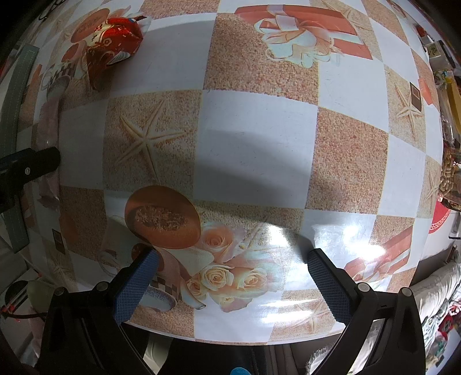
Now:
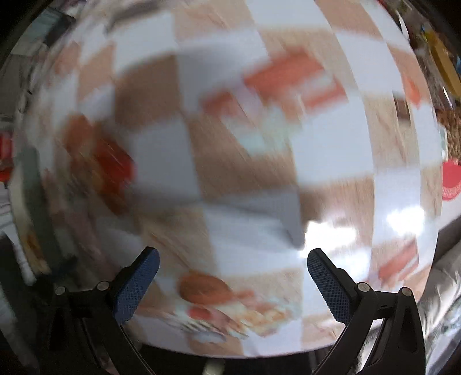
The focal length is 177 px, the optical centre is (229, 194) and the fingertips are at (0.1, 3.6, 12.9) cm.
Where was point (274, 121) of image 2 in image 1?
[306, 43]
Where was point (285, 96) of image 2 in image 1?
[319, 32]
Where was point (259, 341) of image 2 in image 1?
[219, 317]
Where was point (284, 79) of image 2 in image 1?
[321, 22]
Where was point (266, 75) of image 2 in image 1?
[304, 13]
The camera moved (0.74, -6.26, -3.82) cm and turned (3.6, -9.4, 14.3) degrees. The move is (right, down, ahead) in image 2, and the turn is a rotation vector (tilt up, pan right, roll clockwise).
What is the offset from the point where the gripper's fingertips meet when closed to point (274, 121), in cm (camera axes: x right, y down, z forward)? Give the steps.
Same point in image 1: (306, 43)
Lens distortion: too large to triangulate
Estimated depth ≈ 12.1 cm
Right of the camera ≈ 3.3 cm
Down from the camera ≈ -5.5 cm
From the fingertips = (right, down, depth) − fingertips = (3.3, -5.5, 12.1) − (0.1, 3.6, 12.9) = (3.2, -9.1, -0.8) cm
Would closing now pinch that exact spot? no
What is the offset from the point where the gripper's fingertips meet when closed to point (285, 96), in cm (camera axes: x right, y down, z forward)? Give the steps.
Same point in image 1: (319, 32)
Lens distortion: too large to triangulate
Estimated depth ≈ 11.5 cm
Right of the camera ≈ 4.2 cm
Down from the camera ≈ -7.4 cm
From the fingertips = (right, down, depth) − fingertips = (4.2, -7.4, 11.5) − (0.1, 3.6, 12.9) = (4.1, -11.0, -1.4) cm
Would closing now pinch that exact spot? no
